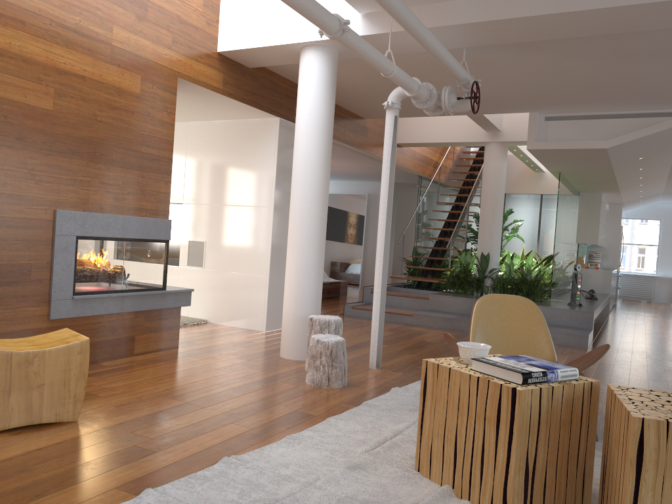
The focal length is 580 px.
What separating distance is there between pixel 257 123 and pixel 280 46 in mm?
1451

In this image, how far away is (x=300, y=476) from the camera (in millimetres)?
2484

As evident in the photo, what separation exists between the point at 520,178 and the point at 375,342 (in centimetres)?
865

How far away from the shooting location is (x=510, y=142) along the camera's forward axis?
8.27 m

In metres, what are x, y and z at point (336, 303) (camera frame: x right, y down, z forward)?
(0.01, 0.84, 9.44)

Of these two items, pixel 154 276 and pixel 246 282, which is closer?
pixel 154 276

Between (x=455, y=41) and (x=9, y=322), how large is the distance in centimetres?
373

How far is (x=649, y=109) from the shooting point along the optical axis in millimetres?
6435

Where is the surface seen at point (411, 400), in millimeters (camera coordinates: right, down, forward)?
(494, 978, 3828)

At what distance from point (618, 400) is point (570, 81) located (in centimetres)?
431

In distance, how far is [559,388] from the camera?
2260mm

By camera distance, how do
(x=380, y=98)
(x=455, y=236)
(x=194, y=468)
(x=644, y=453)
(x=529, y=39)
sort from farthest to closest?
(x=455, y=236), (x=380, y=98), (x=529, y=39), (x=194, y=468), (x=644, y=453)

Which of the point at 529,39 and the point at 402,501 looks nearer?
the point at 402,501

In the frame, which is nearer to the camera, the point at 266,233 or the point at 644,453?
the point at 644,453

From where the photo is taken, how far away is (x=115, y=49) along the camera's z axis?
4.22 m

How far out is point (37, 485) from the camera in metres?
2.24

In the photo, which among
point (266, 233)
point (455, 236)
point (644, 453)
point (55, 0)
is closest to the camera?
point (644, 453)

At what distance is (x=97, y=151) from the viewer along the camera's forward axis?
4140 millimetres

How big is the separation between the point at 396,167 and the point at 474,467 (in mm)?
7599

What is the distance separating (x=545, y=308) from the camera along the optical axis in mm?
7326

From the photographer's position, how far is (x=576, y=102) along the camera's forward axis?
20.8 ft

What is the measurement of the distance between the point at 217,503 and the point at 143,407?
1280mm

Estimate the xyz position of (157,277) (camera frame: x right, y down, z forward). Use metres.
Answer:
(-1.45, 0.21, 4.75)
